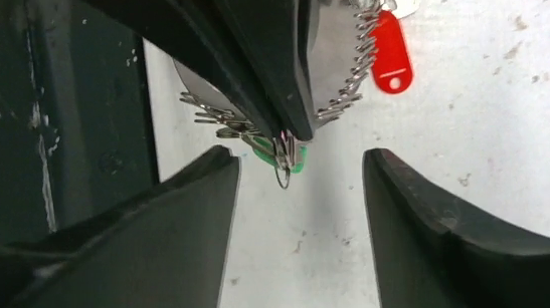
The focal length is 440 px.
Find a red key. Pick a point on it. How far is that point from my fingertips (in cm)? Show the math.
Where the fingertips would meet: at (298, 154), depth: about 14.9 cm
Red key: at (390, 51), depth: about 24.9 cm
Ahead = object depth - fingertip depth = 24.9 - 14.9 = 10.0 cm
Right of the fingertips: about 5.0 cm
Down from the fingertips: about -4.6 cm
Total distance = sqrt(ahead^2 + right^2 + down^2) = sqrt(10.0^2 + 5.0^2 + (-4.6)^2) = 12.1 cm
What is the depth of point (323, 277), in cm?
26.1
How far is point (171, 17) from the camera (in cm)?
9.2
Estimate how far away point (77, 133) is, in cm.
25.5
